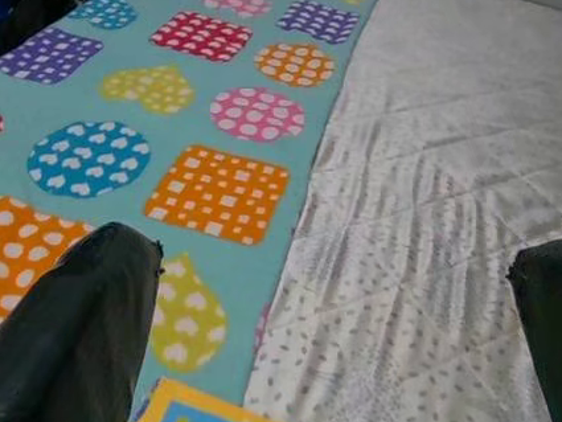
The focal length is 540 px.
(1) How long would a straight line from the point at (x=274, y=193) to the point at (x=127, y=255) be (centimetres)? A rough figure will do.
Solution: 54cm
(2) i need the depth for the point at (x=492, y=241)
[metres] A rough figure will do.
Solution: 0.63m
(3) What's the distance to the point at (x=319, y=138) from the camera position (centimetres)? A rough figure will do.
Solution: 72cm
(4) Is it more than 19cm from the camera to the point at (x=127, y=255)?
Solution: No
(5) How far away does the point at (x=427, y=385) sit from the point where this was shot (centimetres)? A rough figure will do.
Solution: 47cm
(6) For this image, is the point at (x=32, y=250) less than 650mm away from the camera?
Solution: Yes
